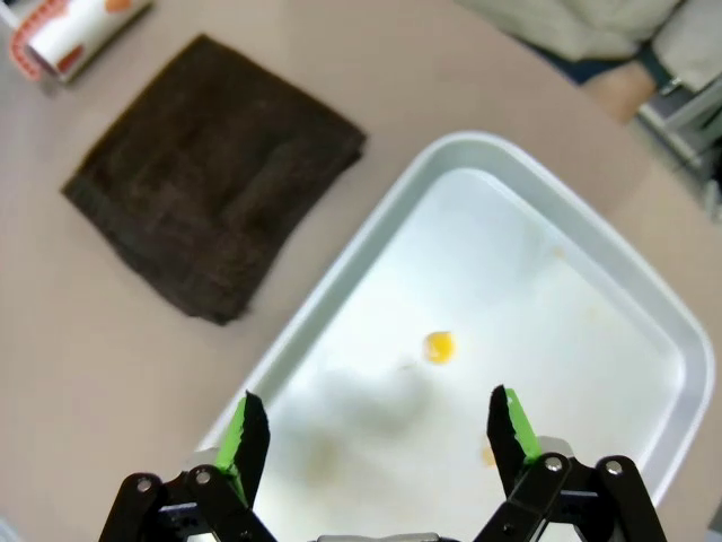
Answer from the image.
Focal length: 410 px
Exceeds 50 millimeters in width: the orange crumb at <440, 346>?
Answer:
no
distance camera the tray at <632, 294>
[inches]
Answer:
That's 10.7 inches.
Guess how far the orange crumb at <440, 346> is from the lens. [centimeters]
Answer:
25.4 centimeters or so.
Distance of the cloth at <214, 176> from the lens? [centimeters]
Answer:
Roughly 24.8 centimeters.
